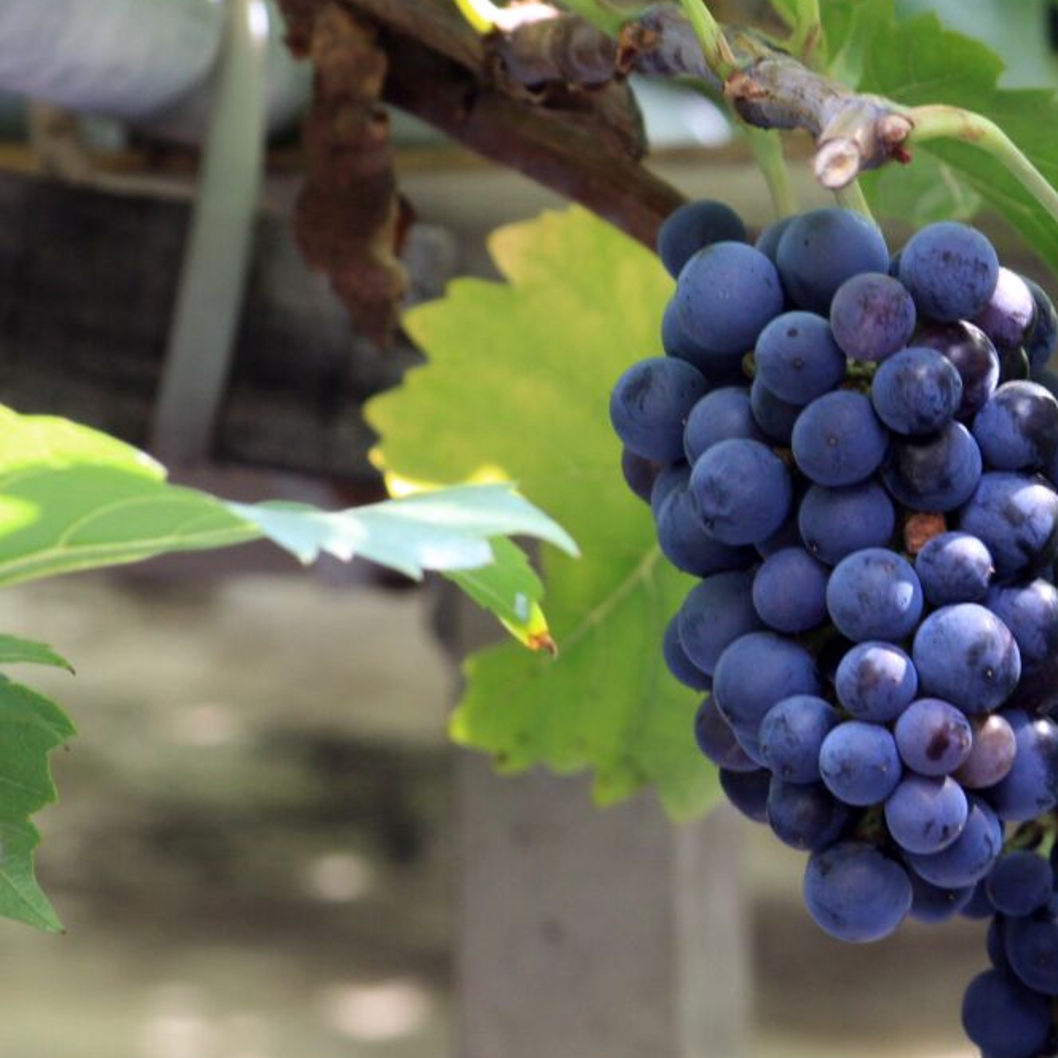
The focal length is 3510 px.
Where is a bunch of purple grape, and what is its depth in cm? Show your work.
Location: (868, 544)
Edge pixels: (808, 213), (935, 916)
Size in pixels = sqrt((935 - 808)^2 + (916 - 213)^2) = 714 px
True size ≈ 12.5 cm
Distance from the camera = focal length * true size / size in pixels = 3510 * 12.5 / 714 = 61.4 cm
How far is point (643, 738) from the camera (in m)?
0.82
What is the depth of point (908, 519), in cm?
61.8
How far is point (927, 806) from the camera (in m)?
0.60
